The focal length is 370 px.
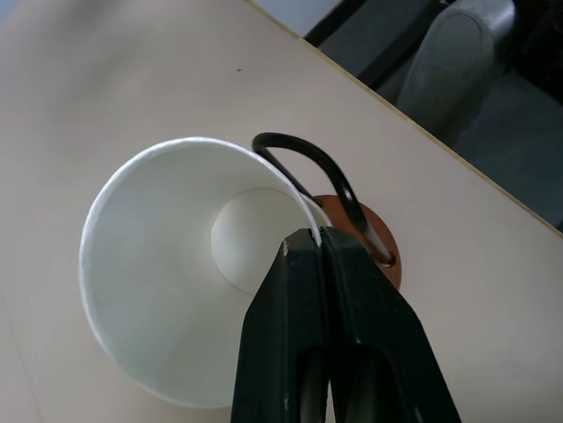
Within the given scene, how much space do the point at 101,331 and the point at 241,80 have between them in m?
0.259

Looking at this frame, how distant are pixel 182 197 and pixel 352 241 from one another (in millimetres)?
69

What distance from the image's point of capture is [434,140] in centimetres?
25.4

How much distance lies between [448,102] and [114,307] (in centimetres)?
35.4

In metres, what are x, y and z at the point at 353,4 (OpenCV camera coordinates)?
(0.190, -0.552, 0.971)

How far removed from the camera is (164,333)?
118 mm

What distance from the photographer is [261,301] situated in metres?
0.068

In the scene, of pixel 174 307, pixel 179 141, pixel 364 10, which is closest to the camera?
pixel 179 141

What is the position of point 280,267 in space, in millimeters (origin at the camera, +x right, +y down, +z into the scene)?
(0, 11, 73)

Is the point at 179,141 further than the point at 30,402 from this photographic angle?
No

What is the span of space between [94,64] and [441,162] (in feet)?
1.156

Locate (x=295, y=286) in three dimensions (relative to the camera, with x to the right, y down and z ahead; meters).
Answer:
(0.003, 0.014, 0.067)

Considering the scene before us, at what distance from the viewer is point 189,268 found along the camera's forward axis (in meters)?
0.150

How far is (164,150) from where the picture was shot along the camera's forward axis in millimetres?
95

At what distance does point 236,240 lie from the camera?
0.160 meters

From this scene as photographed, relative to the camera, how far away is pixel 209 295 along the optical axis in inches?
6.02

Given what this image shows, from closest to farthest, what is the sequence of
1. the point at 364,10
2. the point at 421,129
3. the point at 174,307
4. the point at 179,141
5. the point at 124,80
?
the point at 179,141
the point at 174,307
the point at 421,129
the point at 124,80
the point at 364,10

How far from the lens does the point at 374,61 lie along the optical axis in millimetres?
923

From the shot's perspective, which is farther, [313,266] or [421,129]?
[421,129]

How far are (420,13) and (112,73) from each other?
82.4 centimetres

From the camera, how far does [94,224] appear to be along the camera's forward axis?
0.096 metres

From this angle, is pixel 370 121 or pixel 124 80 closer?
pixel 370 121
